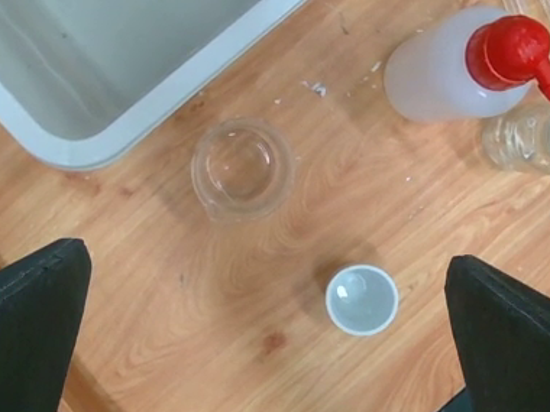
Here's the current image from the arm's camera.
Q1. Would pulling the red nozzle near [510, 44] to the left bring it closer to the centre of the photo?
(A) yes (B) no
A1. (A) yes

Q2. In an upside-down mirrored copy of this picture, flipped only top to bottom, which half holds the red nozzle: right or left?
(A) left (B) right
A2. (B) right

